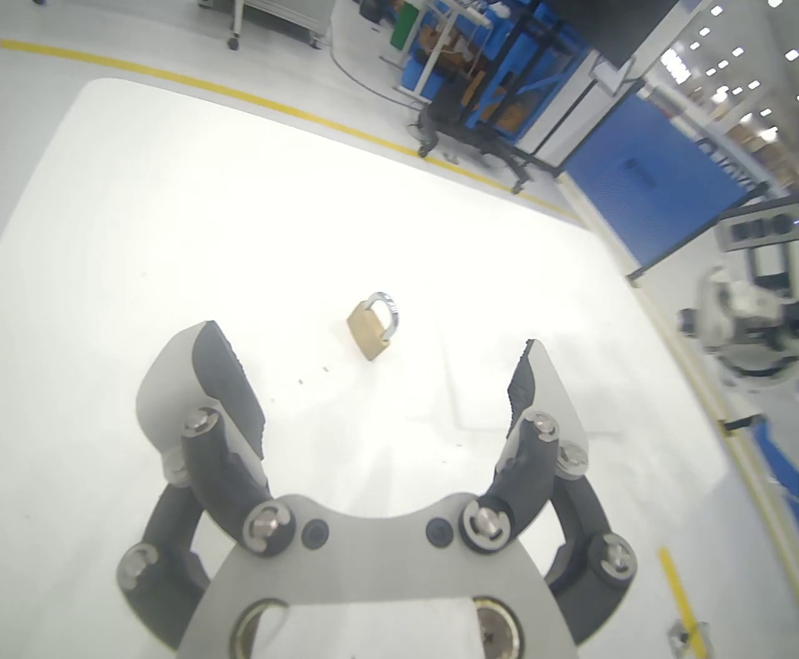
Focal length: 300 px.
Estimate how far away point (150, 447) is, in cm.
17.3
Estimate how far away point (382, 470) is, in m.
0.230
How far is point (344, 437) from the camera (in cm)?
22.9
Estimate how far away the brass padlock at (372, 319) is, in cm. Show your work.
True size ~ 4.2 cm
Endpoints: (361, 301), (389, 344)
Size in pixels = sqrt((389 - 361)**2 + (344 - 301)**2) = 51 px
Distance from the camera = focal length * true size / size in pixels = 300 * 4.2 / 51 = 24.7 cm
